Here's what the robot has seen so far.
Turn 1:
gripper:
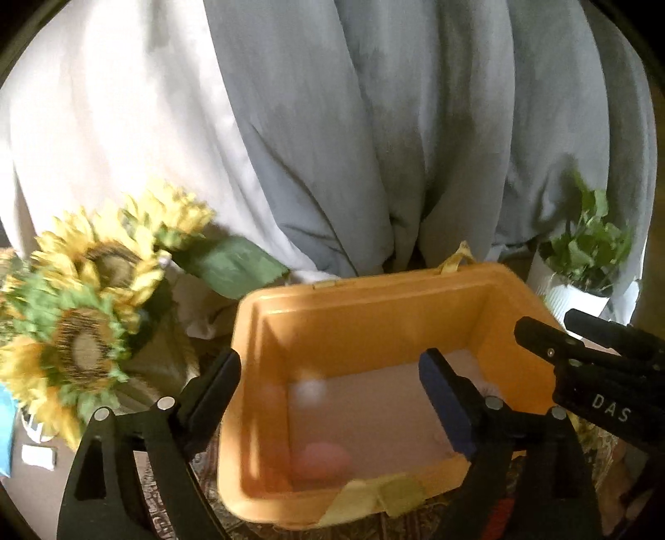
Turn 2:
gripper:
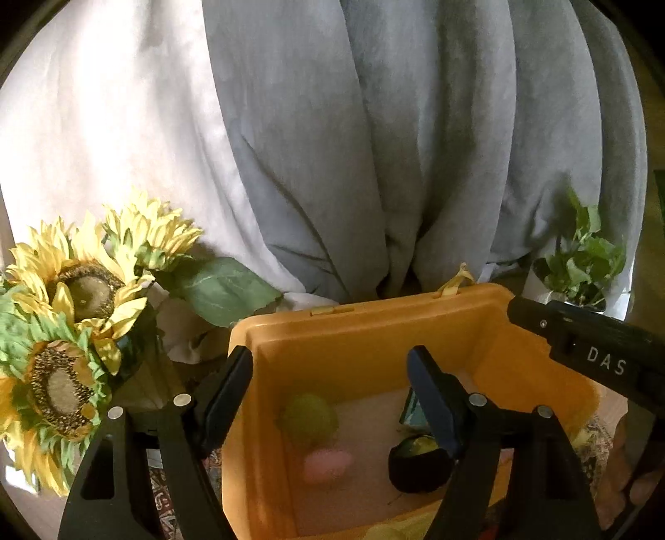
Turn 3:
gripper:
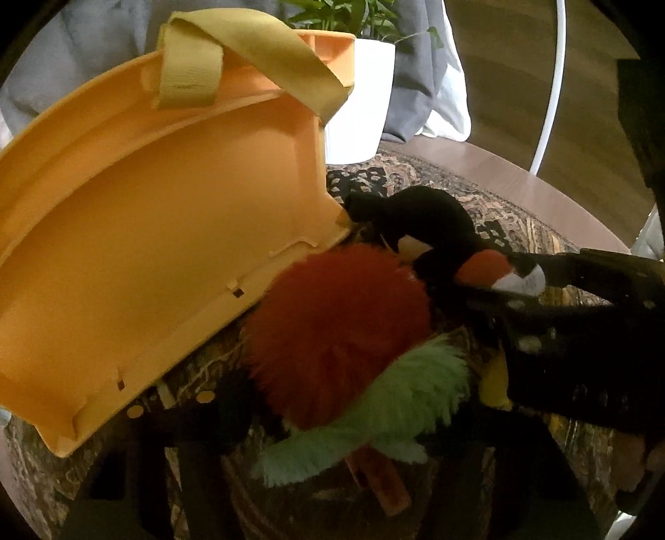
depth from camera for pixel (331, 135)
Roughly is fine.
About 0.25m

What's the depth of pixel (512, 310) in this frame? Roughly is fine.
About 0.08m

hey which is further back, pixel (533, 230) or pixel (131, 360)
Pixel (533, 230)

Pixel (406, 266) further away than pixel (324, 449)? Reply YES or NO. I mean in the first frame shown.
YES

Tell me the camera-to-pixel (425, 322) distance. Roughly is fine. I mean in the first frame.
About 0.27m

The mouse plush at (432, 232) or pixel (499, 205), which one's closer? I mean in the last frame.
The mouse plush at (432, 232)

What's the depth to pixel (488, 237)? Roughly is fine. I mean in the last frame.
About 0.19m

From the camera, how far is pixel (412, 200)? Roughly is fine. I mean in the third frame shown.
About 0.14m

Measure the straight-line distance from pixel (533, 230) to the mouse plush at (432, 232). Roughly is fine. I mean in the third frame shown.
About 0.18m

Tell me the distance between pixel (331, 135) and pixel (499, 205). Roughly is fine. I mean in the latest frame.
About 0.21m

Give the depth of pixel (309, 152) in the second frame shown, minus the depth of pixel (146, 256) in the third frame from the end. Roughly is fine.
0.08m

